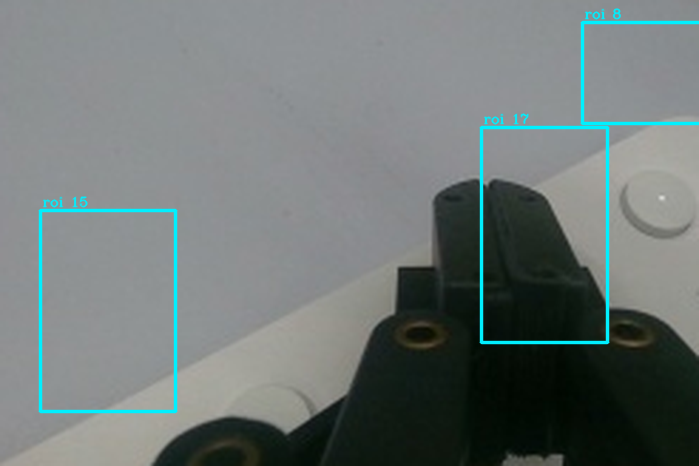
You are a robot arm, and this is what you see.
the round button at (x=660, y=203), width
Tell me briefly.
roughly 0.6 inches
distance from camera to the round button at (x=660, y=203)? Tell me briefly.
About 4.8 inches.
